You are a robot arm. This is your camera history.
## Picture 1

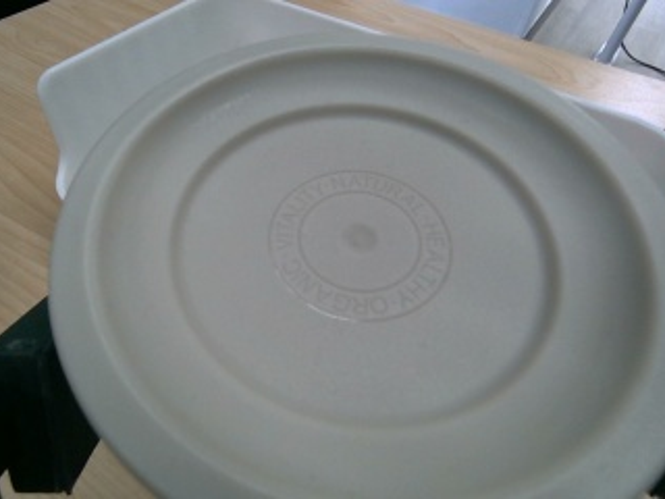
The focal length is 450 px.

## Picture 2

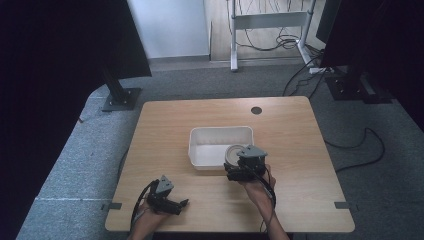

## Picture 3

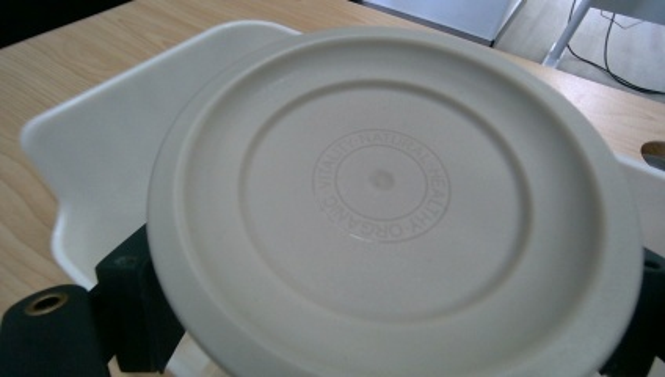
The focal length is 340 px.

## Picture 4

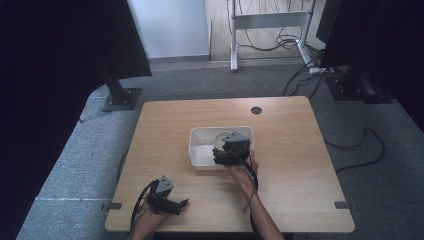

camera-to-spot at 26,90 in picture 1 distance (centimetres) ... 32.6
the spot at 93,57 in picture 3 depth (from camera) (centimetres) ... 32.1
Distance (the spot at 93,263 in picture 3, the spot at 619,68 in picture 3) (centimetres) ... 210.3
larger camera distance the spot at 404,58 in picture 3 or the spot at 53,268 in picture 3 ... spot at 53,268 in picture 3
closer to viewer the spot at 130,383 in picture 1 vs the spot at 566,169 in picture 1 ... spot at 130,383 in picture 1
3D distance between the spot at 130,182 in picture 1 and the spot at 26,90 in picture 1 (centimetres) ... 34.1
